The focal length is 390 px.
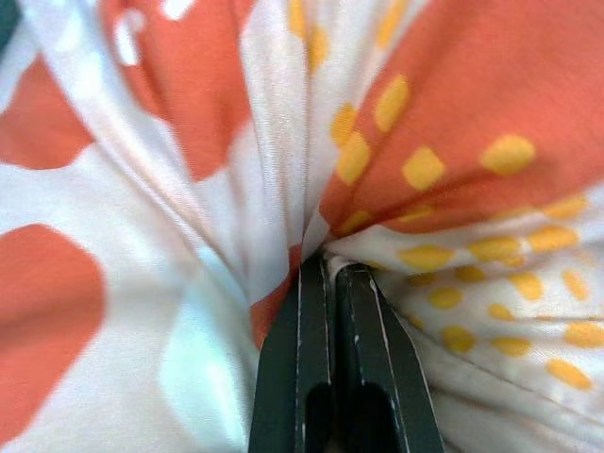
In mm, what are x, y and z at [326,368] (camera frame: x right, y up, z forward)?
(4, -24, 65)

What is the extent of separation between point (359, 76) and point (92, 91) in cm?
6.4

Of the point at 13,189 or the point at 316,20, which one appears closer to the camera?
the point at 316,20

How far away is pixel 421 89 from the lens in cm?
6.8

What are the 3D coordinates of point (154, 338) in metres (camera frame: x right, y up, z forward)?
(-0.033, -0.025, 0.085)

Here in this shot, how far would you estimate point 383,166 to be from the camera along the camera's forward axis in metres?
0.07

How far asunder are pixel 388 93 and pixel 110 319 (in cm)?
7.5

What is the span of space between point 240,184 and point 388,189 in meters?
0.03

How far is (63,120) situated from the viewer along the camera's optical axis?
0.317ft

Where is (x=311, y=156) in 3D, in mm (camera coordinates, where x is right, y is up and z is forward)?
(1, 14, 78)

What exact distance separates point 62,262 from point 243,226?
0.04 m

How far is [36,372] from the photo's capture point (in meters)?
0.08

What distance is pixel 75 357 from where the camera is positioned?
79 mm

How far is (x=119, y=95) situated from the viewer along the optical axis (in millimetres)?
89

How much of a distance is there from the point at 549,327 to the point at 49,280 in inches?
4.14

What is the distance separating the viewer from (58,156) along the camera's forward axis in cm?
9.6

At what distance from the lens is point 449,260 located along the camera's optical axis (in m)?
0.08

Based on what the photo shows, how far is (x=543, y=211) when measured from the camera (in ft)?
0.24

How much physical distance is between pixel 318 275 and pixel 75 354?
0.05m
